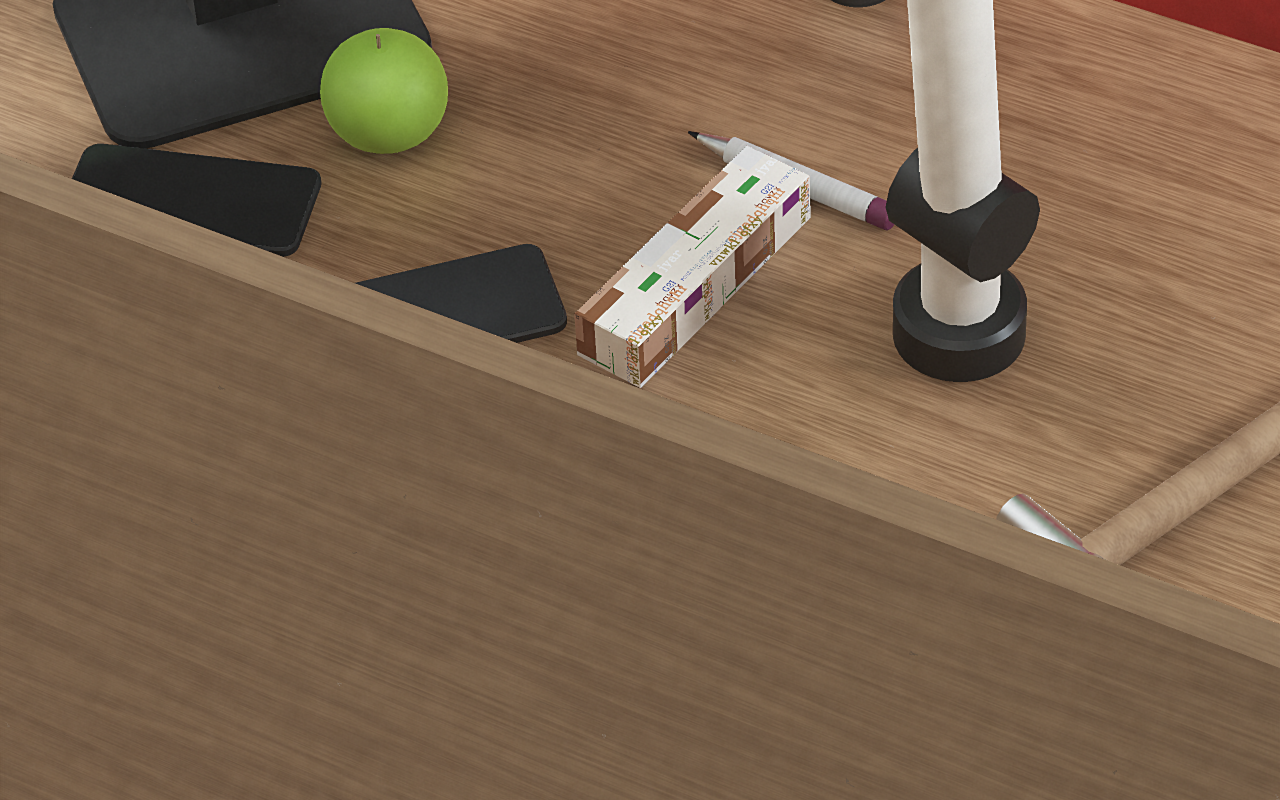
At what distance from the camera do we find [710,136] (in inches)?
100.31

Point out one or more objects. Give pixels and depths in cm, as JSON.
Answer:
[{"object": "box", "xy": [692, 266], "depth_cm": 243.6}]

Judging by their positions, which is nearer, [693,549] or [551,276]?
[693,549]

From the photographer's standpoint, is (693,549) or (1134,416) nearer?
(693,549)

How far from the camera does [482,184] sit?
2545mm

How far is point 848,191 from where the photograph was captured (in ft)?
8.21

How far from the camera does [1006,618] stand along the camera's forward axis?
160.1 cm

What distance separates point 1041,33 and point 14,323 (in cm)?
99.6

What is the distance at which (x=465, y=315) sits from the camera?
245.6 cm

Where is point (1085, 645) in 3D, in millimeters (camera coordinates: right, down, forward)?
(175, 96, 1588)

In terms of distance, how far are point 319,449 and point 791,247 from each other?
2.569 feet

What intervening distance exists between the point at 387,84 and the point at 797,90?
10.62 inches

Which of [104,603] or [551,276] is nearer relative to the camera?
[104,603]

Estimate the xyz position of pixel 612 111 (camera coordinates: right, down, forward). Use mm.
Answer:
(-18, -184, 2586)

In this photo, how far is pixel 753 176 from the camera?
2.49 metres

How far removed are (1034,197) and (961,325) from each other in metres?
0.10

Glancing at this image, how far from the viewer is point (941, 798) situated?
5.601ft

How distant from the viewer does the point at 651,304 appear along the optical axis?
2.42m
